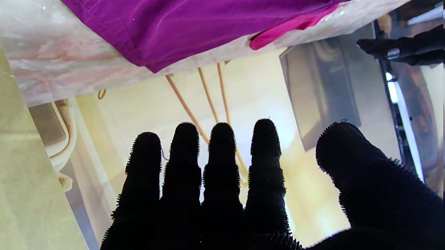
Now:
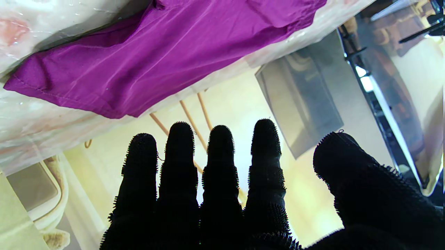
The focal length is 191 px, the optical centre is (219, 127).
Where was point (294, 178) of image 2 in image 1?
[300, 170]
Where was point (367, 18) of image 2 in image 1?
[403, 21]
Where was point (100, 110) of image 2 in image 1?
[121, 47]
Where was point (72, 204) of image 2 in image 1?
[78, 152]
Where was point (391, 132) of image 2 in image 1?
[407, 142]
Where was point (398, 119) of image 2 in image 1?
[416, 131]
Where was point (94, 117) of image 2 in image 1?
[112, 59]
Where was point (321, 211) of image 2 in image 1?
[324, 205]
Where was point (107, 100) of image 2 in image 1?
[131, 35]
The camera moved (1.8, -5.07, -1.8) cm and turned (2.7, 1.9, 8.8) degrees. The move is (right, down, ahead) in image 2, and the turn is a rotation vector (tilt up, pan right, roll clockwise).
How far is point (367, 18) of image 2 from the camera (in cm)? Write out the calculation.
In image 1: (403, 21)
Lens distortion: too large to triangulate
Depth ≈ 138.4 cm
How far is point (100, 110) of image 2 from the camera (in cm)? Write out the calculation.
In image 1: (121, 47)
Lens distortion: small
With the camera's turn undone = (121, 47) rotated by (-2.7, -1.9, -8.8) degrees = (104, 72)
Parallax in y = 72 - 110 = -38 px
Pixels from centre = 72 - 127 = -55 px
Depth = (focal length · move down - pixels from centre · move ahead) / parallax = (191 · (-5.07) - (-55) · (-1.8)) / (-38) = (-968.37 - 99) / (-38) = -1067.37 / (-38) = 28.1 cm
